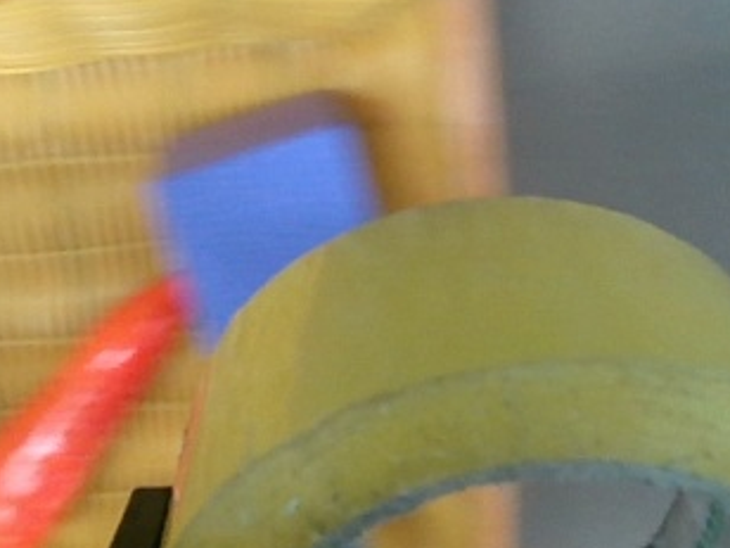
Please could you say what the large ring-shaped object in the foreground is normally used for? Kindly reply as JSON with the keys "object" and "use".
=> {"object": "roll of tape", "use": "sticking things together or sealing packages"}
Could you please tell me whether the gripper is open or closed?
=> Can't tell from this view.
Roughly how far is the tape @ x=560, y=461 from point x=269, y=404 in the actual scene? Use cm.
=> Somewhere around 3.7 centimeters.
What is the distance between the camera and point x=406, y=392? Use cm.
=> It's about 10.8 centimeters away.
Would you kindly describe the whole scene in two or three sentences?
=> A yellowish roll of tape fills much of the foreground at the lower right. Behind it, a blurry blue block and a shiny red, elongated object rest on a yellow woven surface that looks like a tray or basket. A plain grey surface is visible at the right, and a small black piece shows at the bottom edge.
